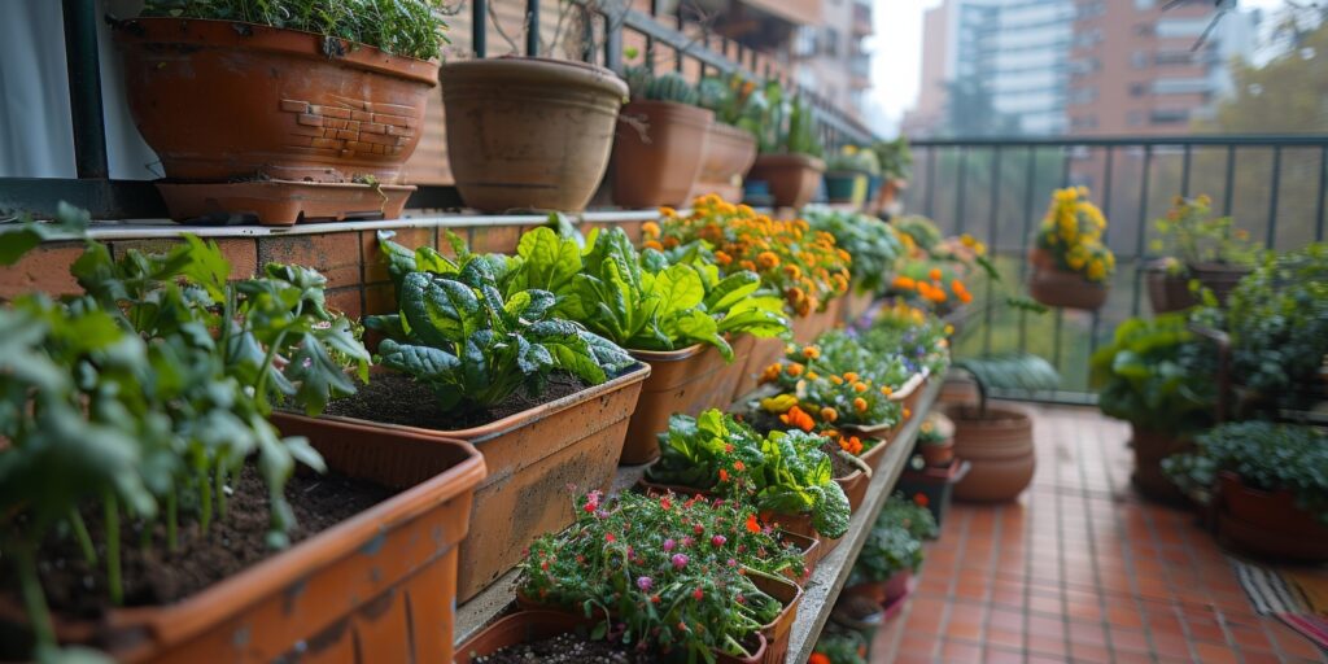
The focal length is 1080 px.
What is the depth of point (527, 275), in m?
1.379
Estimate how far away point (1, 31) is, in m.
1.247
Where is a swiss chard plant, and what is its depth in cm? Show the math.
Position in the image: (483, 331)
Endpoints: (366, 318), (620, 371)
Span in pixels = sqrt((620 - 366)^2 + (371 - 318)^2) = 259 px
Actual span: about 26.8 cm
Depth = focal length * actual span / span in pixels = 1080 * 26.8 / 259 = 111.8 cm
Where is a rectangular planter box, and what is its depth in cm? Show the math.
Position in the image: (523, 468)
Endpoints: (282, 429), (621, 440)
Span in pixels = sqrt((621 - 282)^2 + (440 - 429)^2) = 339 px
Actual span: about 35.5 cm
Depth = focal length * actual span / span in pixels = 1080 * 35.5 / 339 = 113.1 cm
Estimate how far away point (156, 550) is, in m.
0.755
